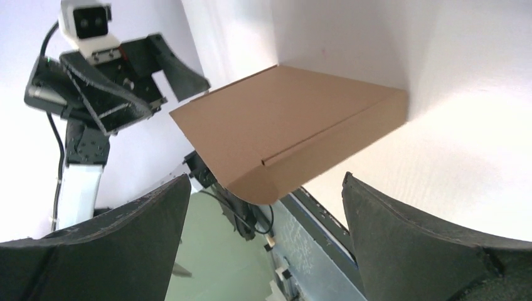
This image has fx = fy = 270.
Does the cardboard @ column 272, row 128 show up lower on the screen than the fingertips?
no
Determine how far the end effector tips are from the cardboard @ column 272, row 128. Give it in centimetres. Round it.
roughly 7 cm
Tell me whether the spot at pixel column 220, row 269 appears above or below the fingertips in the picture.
below
